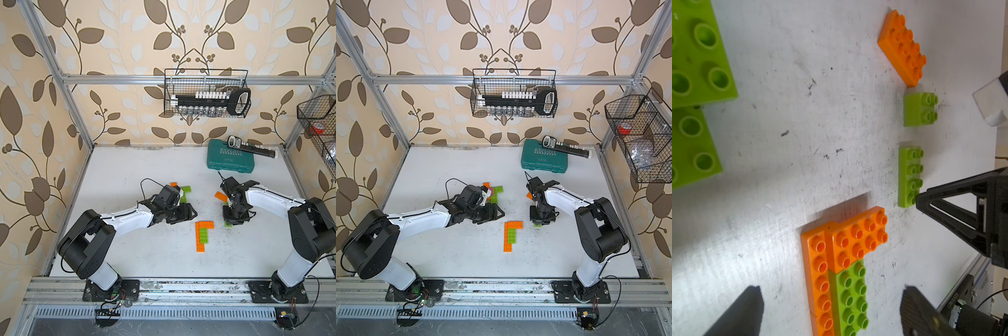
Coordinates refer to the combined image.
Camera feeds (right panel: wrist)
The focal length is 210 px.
fingertip distance (the orange brick at 902,47): 20.0 centimeters.
the assembly at 842,277 ahead of fingertips along the approach axis: 5.2 centimeters.
the loose lime-green brick at 909,175 left or right of hand: Right.
the loose lime-green brick at 909,175 along-axis distance ahead of gripper: 14.5 centimeters.
end effector tip to the small green square brick at 921,108 distance: 19.1 centimeters.
the assembly at 842,277 lateral offset from the jaws: Right: 0.8 centimeters.
